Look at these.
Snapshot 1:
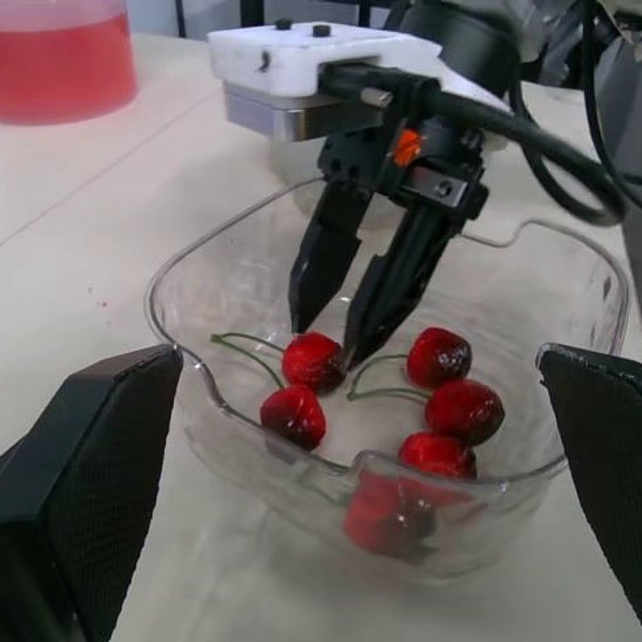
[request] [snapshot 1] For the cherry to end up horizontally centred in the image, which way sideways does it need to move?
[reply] left
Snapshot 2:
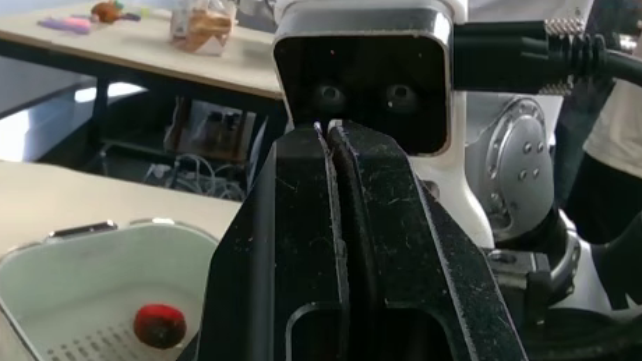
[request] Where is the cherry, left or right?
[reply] left
